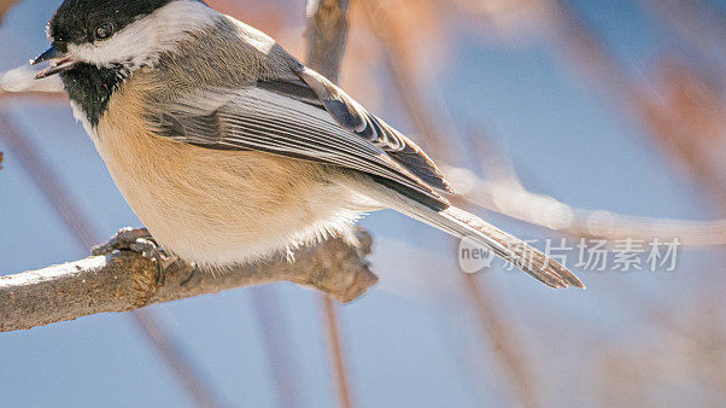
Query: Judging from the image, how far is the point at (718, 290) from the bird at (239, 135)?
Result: approximately 19.0 centimetres
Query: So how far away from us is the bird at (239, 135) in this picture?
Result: approximately 25.3 centimetres
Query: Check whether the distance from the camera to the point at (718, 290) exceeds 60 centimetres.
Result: no
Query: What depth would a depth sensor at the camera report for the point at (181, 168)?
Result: approximately 25.3 centimetres
